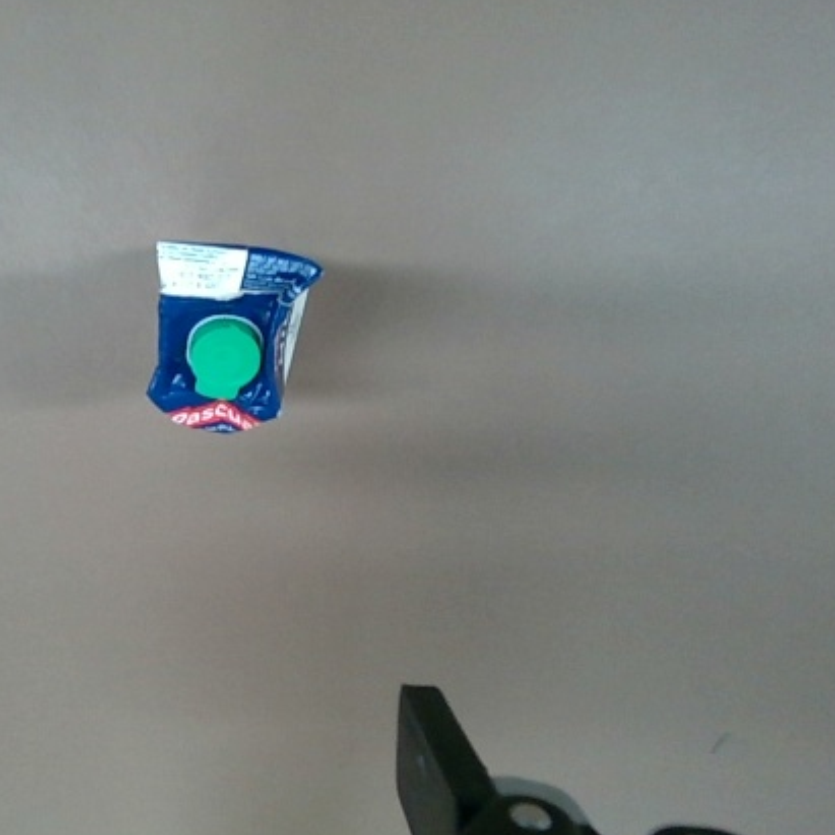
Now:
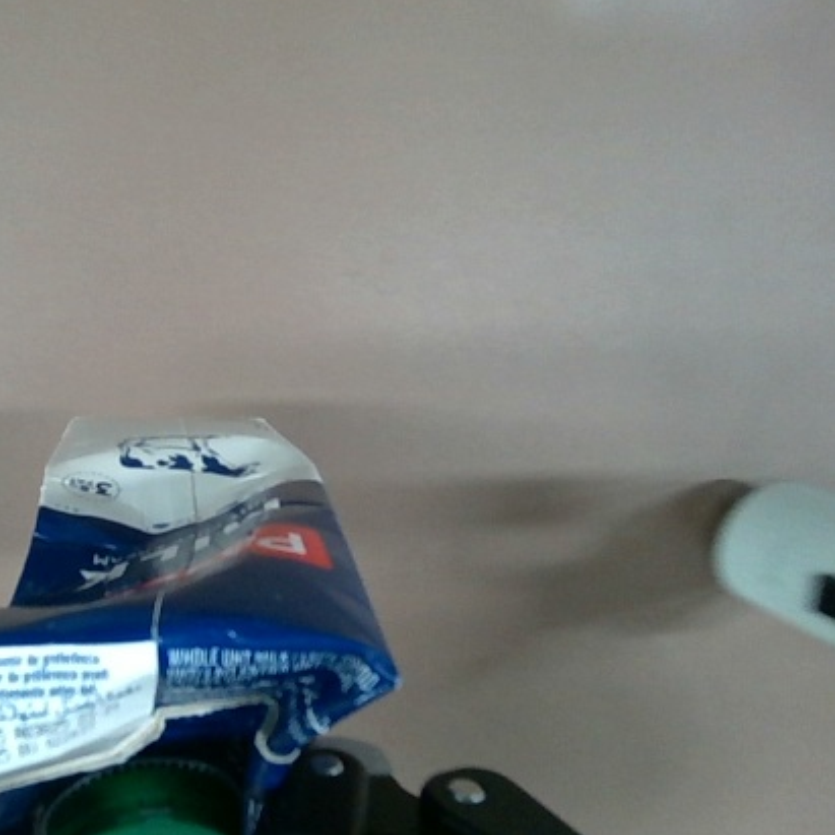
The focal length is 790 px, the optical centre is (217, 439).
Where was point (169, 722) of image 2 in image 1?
moved
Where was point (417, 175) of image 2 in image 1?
[827, 52]
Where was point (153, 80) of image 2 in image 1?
out of view
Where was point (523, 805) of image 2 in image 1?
on the gripper
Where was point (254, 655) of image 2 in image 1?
moved
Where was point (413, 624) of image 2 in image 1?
[773, 471]
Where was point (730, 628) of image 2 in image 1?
out of view
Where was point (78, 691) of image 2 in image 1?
moved
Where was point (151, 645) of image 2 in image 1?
moved
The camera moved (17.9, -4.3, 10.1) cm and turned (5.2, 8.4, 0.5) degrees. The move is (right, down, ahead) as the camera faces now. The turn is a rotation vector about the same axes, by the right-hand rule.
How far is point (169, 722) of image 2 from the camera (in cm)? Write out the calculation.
Same point in image 1: it moved, so can't triangulate
Depth by eye ≈ 10.2 cm
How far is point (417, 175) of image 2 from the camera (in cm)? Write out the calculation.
Same point in image 1: (827, 52)
Lens distortion: small
With the camera's turn undone = (827, 52) rotated by (-5.2, -8.4, -0.5) degrees = (640, 163)
Parallax in x = 640 - 417 = 223 px
Pixels from centre = 640 - 217 = 423 px
Depth = (focal length · move right - pixels from centre · move ahead) / parallax = (790 · 17.9 - 423 · 10.1) / 223 = (14141 - 4272.3) / 223 = 9868.7 / 223 = 44.3 cm
